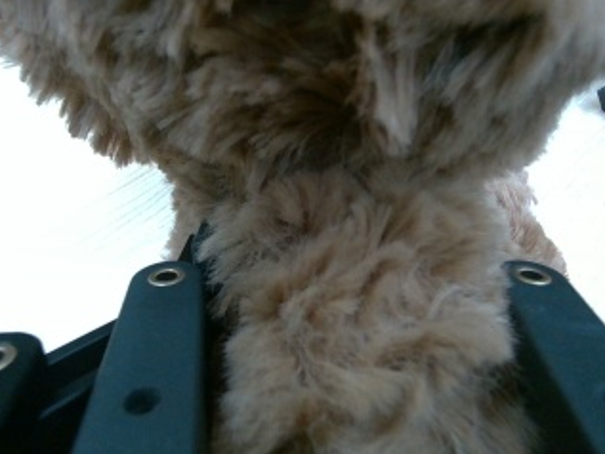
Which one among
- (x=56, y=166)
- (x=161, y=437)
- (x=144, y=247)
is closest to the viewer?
(x=161, y=437)

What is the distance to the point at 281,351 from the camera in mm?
65

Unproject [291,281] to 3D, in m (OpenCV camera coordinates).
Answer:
(-0.002, 0.009, 0.070)

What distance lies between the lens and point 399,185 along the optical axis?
7.6 cm

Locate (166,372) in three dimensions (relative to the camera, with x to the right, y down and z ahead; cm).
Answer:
(-1.9, 2.0, 5.6)

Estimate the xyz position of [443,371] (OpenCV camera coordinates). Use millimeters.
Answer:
(21, 21, 62)

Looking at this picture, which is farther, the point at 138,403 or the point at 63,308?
the point at 63,308

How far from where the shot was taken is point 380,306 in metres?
0.066

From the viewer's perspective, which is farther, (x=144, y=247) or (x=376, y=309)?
(x=144, y=247)

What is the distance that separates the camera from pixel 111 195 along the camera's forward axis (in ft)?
0.812

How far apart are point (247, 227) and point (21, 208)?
21.7cm

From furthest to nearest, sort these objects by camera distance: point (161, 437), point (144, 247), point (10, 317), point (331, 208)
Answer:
1. point (144, 247)
2. point (10, 317)
3. point (331, 208)
4. point (161, 437)

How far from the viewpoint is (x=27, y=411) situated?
0.186 feet

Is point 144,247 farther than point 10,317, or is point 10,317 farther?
point 144,247

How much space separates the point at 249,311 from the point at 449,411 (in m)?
0.035

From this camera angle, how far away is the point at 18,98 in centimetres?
30.1

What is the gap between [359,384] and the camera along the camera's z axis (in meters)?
0.060

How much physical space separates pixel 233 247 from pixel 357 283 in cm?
2.5

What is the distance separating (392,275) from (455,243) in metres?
0.013

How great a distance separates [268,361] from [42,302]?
0.595ft

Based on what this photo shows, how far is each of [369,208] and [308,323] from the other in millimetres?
23

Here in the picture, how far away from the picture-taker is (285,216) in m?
0.076

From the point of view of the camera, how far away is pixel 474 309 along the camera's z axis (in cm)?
6.6
